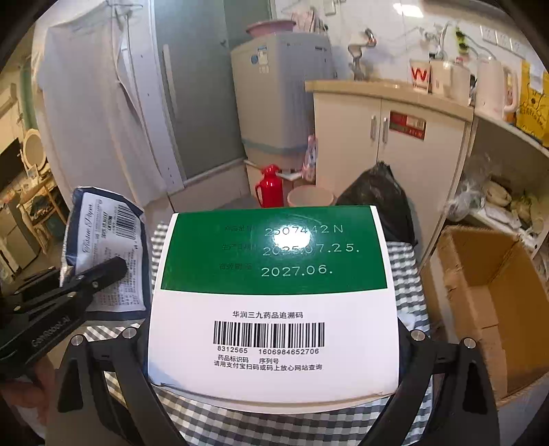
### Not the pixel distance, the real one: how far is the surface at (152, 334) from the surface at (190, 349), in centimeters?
about 1.7 cm

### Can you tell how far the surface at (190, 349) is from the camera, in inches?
about 2.4 in

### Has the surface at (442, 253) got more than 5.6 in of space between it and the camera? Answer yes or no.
yes

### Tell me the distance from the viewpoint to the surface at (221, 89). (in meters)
about 1.074 m

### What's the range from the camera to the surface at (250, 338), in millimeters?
about 61 mm

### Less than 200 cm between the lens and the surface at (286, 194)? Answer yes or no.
yes

